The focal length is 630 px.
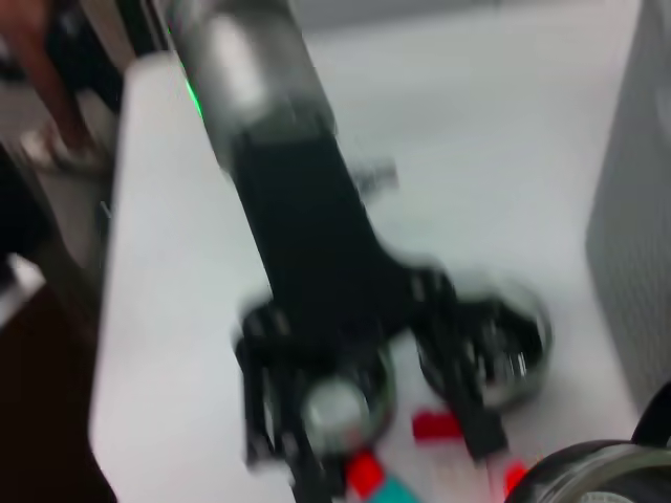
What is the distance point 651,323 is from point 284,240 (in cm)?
19.2

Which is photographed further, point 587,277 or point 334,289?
point 587,277

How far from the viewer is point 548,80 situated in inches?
21.00

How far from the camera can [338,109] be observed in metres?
0.532

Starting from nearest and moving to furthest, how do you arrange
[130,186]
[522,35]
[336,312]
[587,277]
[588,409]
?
[336,312], [588,409], [587,277], [130,186], [522,35]

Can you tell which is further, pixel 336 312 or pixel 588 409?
pixel 588 409

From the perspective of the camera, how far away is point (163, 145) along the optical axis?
1.714ft

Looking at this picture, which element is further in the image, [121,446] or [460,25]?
[460,25]

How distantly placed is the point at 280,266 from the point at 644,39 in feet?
0.646

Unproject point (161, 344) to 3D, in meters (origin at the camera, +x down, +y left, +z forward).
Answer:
(0.058, 0.116, 0.412)

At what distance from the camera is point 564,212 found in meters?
0.449

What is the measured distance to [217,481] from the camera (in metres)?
0.358

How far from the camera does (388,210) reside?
46.4 centimetres

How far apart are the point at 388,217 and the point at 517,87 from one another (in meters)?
0.174

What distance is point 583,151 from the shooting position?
0.482 meters

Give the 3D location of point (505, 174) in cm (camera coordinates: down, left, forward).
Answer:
(-6.0, -12.2, 47.5)

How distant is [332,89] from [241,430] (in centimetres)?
30.5

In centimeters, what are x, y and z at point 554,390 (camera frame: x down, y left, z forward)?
(7.9, -12.4, 37.3)

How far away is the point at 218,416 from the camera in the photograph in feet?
1.248

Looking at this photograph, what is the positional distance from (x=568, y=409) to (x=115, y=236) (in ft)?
1.079

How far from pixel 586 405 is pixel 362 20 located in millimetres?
405

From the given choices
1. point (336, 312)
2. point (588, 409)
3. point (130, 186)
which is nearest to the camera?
point (336, 312)

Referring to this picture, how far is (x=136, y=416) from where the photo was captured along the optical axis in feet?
1.260
